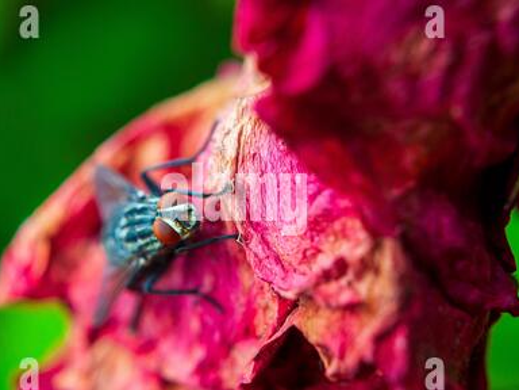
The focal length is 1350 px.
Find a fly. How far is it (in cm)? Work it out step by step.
Position in the image: (145, 233)
Opposite edges: (99, 327), (214, 126)
Apparent size = √((214 - 99)² + (327 - 126)²) = 232 px
Real size ≈ 1.2 cm
Distance = focal length × real size / apparent size = 1350 × 1.2 / 232 = 7.0 cm
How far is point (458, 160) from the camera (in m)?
0.052
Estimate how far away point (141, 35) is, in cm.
9.3
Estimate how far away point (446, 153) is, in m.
0.052
